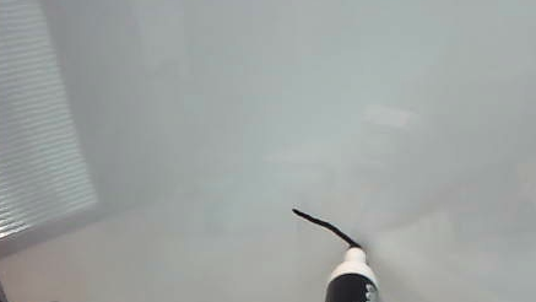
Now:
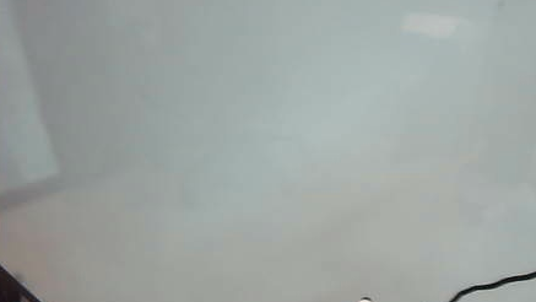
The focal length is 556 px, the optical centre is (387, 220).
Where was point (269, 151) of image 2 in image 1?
[187, 277]
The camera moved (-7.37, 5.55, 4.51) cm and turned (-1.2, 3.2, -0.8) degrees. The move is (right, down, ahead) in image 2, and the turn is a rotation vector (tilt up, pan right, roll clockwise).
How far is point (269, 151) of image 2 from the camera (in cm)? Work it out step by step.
In image 1: (187, 277)
Lens distortion: small
With the camera's turn undone = (187, 277) rotated by (1.2, -3.2, 0.8) degrees = (151, 263)
Parallax in x = 151 - 269 = -118 px
Pixels from centre = 151 - 387 = -236 px
Depth = (focal length * move right - pixels from centre * move ahead) / parallax = (556 * (-7.37) - (-236) * 4.51) / (-118) = (-4097.72 - (-1064.36)) / (-118) = -3033.36 / (-118) = 25.7 cm
